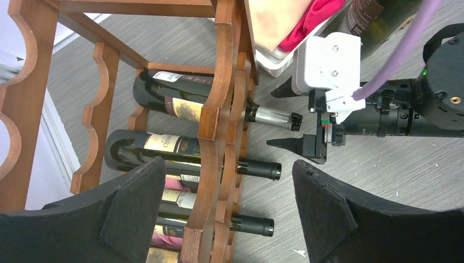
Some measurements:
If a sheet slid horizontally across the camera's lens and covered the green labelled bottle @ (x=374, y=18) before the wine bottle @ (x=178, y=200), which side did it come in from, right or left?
Right

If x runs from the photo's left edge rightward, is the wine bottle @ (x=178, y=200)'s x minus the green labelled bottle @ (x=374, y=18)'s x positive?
No

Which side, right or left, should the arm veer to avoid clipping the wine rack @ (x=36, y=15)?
Right

